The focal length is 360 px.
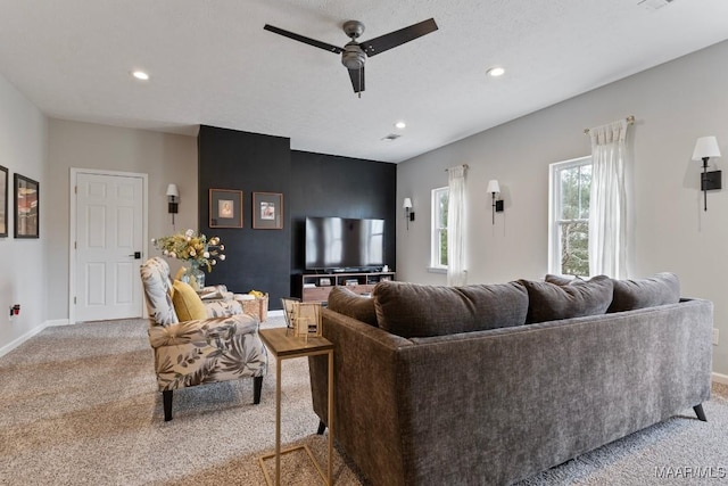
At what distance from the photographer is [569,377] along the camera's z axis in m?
1.64

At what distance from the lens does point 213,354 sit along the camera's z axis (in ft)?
7.74

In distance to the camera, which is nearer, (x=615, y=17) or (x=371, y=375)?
(x=371, y=375)

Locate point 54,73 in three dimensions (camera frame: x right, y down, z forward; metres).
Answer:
(-2.89, -1.58, 3.40)

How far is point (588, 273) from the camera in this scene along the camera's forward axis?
3.82 m

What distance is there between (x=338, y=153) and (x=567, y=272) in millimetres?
4044

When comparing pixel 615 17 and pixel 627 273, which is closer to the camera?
pixel 615 17

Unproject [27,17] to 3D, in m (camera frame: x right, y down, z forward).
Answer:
(-2.35, -1.58, 2.55)

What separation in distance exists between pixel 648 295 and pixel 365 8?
2.47 m

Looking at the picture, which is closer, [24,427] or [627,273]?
[24,427]

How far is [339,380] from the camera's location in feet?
5.60

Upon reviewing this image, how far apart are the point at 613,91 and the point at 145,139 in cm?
573

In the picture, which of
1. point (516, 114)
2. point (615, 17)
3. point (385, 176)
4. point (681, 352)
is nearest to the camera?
point (681, 352)

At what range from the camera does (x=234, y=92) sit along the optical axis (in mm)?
3771

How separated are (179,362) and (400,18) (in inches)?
107

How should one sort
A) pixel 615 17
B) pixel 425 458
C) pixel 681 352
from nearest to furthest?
pixel 425 458 → pixel 681 352 → pixel 615 17

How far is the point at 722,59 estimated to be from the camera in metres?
2.84

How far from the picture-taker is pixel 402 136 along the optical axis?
531 cm

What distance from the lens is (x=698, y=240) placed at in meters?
2.95

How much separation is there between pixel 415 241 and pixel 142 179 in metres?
4.42

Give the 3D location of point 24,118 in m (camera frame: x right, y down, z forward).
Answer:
(-3.67, -1.34, 3.94)

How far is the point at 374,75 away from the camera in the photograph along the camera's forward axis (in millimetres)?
3381

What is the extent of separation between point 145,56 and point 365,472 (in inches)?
137
